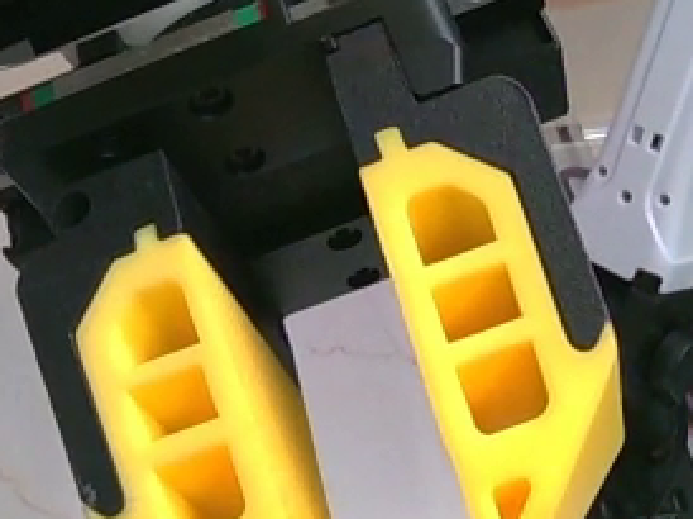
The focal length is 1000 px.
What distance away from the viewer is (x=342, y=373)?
2.135ft

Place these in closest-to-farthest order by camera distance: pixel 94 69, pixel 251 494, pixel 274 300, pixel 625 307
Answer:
pixel 251 494 → pixel 94 69 → pixel 274 300 → pixel 625 307

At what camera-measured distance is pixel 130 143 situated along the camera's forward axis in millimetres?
150

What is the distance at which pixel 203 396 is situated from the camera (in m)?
0.14

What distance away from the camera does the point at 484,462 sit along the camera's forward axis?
127 mm

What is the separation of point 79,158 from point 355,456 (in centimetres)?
47.3

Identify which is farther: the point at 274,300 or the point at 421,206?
the point at 274,300

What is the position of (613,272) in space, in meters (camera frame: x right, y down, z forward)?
(0.127, 0.006, 0.472)

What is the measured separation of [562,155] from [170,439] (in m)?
0.69

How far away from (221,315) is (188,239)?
0.01 meters

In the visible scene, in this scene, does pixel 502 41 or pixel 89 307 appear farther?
pixel 502 41

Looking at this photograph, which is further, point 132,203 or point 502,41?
point 502,41

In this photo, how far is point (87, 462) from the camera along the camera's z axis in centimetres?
13.4

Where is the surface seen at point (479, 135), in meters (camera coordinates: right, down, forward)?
(0.018, -0.017, 0.136)

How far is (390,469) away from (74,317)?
0.47m

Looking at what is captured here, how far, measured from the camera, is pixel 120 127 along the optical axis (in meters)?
0.15

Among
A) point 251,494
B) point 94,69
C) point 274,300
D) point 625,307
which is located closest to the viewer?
point 251,494

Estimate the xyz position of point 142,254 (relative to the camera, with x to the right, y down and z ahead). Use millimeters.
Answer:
(-28, -1, 140)

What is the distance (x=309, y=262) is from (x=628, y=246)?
314 millimetres

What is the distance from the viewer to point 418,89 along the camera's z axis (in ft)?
0.46

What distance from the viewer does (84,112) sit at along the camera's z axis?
147mm

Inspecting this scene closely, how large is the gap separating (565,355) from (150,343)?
58mm

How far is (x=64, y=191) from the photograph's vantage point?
148 mm
